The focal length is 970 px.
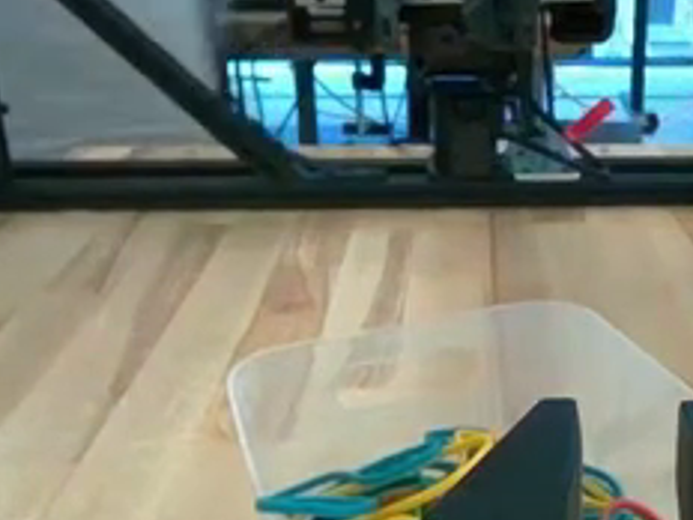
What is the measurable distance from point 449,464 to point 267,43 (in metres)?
0.363

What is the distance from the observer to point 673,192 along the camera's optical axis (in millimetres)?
731

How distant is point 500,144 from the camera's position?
747 mm

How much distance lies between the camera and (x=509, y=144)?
759mm

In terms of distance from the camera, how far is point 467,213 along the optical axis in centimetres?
73.3

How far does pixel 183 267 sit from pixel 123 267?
38 millimetres

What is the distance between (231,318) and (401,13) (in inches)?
7.82

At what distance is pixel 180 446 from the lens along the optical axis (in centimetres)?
45.4

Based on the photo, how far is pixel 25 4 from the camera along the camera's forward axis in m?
0.860

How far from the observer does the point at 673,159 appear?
769mm

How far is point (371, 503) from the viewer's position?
1.032ft

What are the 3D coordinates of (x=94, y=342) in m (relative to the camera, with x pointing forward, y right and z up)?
(0.562, -0.131, -0.045)

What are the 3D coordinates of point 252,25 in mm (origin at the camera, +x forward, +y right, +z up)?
(614, -53, 141)

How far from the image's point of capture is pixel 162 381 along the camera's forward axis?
51.4cm

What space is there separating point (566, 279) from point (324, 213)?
219 mm

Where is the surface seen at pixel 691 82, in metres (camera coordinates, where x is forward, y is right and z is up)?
(4.044, 1.487, 0.776)

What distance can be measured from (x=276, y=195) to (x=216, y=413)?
12.25 inches

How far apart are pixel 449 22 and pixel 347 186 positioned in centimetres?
22.0
